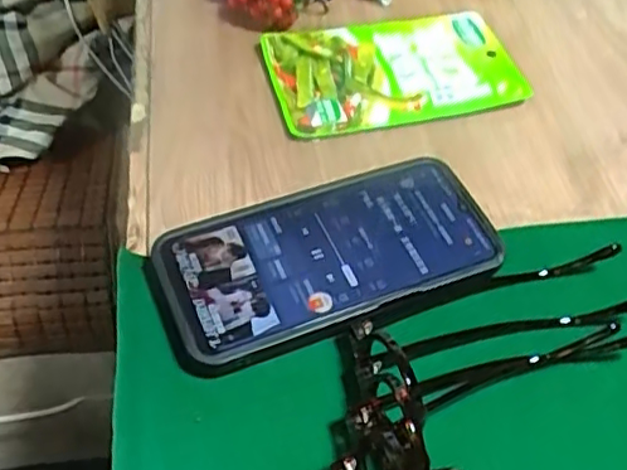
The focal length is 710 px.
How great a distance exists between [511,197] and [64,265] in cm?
60.8

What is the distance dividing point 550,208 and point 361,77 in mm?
149

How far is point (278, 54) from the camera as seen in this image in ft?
1.551

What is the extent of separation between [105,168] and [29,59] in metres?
0.191

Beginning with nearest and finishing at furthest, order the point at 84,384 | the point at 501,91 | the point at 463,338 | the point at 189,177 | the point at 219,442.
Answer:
the point at 219,442 → the point at 463,338 → the point at 189,177 → the point at 501,91 → the point at 84,384

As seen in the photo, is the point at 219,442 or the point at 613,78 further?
the point at 613,78

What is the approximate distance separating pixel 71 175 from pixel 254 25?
1.631 ft

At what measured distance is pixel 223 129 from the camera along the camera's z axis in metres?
0.420

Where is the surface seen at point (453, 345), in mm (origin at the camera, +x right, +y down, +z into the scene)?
(66, 52, 328)

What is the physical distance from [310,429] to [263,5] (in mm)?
305

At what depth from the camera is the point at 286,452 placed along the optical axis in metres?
0.296

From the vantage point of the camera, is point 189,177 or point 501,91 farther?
point 501,91

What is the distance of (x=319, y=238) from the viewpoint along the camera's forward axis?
1.164 ft

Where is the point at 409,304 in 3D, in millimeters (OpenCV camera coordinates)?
(46, 33, 338)

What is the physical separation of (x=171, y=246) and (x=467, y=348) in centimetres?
15.0

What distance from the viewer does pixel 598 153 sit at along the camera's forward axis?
426 mm

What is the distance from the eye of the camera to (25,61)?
3.201 ft

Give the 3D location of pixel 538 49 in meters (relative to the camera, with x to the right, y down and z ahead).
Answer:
(0.158, -0.130, 0.500)

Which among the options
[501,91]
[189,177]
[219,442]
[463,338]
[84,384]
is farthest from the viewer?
[84,384]

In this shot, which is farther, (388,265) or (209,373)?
(388,265)

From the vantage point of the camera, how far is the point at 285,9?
19.32 inches

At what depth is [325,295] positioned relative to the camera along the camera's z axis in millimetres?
333

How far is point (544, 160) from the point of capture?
0.421m
